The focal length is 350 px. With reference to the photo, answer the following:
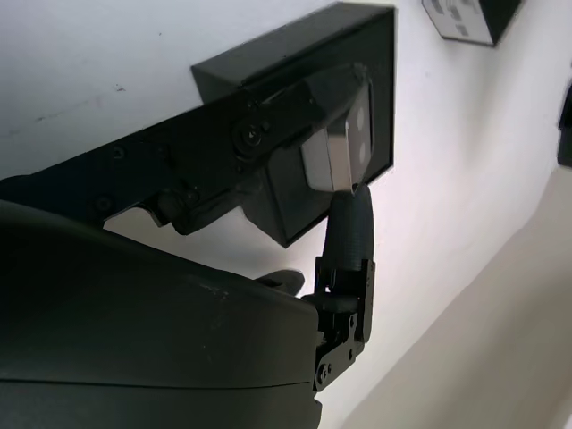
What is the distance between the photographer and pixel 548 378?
0.82 meters

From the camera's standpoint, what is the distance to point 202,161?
0.269 ft

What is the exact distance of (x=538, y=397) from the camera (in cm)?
80.3

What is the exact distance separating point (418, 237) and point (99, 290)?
0.39 metres

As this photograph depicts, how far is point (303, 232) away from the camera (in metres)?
0.18

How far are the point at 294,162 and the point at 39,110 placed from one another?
0.09 metres

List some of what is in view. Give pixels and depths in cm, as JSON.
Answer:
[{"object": "box", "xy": [296, 62], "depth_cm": 12.7}]

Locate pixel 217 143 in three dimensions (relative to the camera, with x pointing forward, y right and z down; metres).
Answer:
(0.084, -0.018, -0.017)

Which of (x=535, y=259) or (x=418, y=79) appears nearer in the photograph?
(x=418, y=79)

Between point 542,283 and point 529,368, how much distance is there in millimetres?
242

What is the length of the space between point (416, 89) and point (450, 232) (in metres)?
0.27

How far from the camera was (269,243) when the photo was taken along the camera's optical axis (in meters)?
0.23

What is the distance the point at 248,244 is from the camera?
21.8 cm

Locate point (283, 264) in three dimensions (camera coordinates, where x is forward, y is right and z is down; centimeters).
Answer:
(25.3, -0.7, 3.6)

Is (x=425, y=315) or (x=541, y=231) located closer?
(x=425, y=315)

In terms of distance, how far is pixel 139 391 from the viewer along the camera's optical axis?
0.06 meters

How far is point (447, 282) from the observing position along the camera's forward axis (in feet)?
1.94

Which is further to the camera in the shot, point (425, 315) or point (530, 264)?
point (530, 264)
